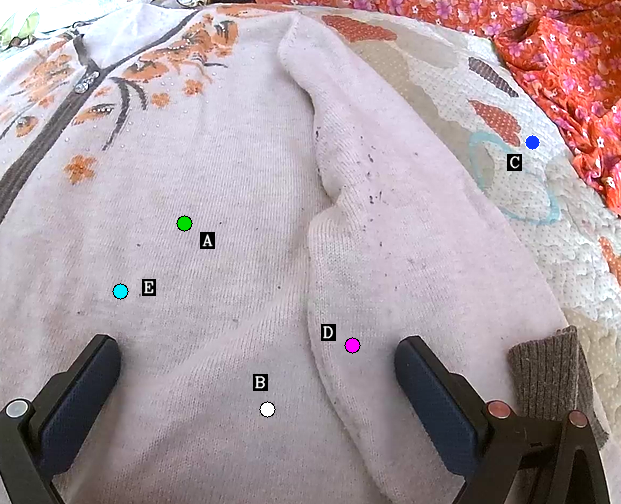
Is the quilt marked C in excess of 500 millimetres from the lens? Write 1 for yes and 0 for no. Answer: 0
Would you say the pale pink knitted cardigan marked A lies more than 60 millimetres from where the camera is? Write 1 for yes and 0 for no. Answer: 1
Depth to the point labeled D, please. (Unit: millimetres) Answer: approx. 99 millimetres
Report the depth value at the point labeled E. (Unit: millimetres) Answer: approx. 98 millimetres
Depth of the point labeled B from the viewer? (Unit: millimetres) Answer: approx. 87 millimetres
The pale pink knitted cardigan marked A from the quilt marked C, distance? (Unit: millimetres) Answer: approx. 307 millimetres
